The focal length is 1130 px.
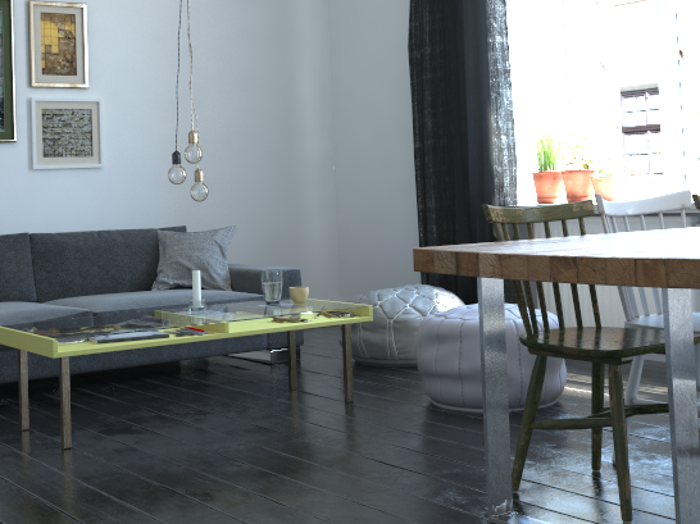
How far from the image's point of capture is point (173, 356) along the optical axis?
5.55 meters

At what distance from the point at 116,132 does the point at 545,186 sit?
2.49 m

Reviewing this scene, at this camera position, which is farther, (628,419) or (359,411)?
(359,411)

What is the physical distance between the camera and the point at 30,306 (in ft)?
17.5

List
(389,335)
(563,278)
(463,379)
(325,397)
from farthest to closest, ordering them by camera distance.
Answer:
(389,335)
(325,397)
(463,379)
(563,278)

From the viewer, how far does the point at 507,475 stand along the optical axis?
310cm

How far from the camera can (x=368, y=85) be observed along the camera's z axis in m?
7.14

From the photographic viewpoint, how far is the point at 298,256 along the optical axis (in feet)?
24.1

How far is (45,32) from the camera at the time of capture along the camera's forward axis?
20.6ft

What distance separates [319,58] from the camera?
24.3 ft

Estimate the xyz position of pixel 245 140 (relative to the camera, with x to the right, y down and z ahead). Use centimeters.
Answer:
(-66, -77, 709)

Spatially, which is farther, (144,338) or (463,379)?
(463,379)

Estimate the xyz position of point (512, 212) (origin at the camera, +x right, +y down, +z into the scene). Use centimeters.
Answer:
(48, -15, 339)

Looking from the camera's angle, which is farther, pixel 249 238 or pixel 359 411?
pixel 249 238

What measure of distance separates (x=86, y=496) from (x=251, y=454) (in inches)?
26.5

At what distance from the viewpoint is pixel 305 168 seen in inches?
290

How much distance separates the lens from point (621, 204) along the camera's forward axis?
148 inches

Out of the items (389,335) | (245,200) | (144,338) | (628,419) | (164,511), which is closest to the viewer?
(164,511)

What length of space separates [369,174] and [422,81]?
3.01 ft

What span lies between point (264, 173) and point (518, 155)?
170 centimetres

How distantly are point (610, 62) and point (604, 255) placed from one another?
383 cm

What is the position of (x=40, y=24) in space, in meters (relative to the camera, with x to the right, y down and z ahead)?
(-1.76, -1.34, 6.25)

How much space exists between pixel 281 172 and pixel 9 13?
6.62 feet
